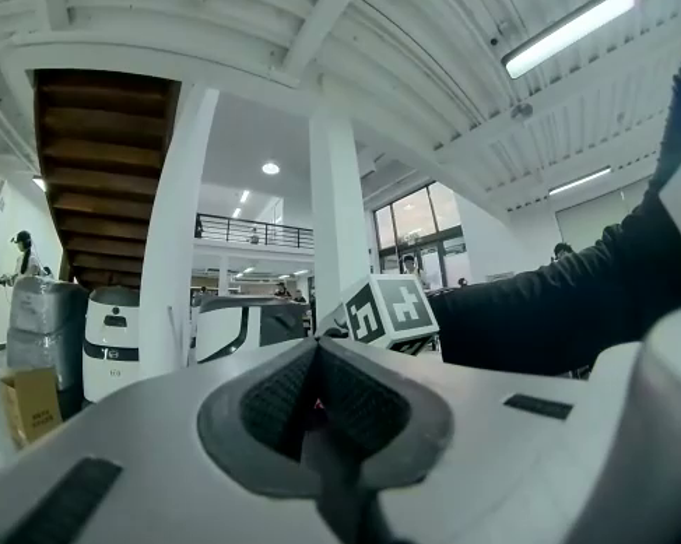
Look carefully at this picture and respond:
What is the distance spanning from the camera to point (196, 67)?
2.326ft

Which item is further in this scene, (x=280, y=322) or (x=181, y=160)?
(x=280, y=322)

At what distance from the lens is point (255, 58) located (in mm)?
844

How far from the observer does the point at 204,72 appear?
2.483ft

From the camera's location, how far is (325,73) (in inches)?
45.85

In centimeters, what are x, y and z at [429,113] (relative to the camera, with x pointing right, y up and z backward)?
(91.5, 147.1, -163.7)

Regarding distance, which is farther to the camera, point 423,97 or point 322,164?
point 423,97

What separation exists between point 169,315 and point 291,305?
0.711 meters

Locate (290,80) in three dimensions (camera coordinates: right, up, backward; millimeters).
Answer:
(-295, 1219, -990)

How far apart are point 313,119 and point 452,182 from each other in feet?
6.984

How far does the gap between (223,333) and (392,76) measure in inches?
86.11

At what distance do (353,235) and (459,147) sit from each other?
1917mm

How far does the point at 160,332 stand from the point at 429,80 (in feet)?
8.136

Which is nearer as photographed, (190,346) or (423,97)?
(190,346)

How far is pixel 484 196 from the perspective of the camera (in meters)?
3.193

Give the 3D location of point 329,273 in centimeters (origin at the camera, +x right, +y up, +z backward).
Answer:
(-5.7, -0.8, -111.2)

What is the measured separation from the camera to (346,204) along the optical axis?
1119 millimetres

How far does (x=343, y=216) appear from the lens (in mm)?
1098

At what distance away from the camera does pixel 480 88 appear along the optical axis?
1.278m

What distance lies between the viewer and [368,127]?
4.905 ft

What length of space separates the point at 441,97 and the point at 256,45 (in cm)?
157.9
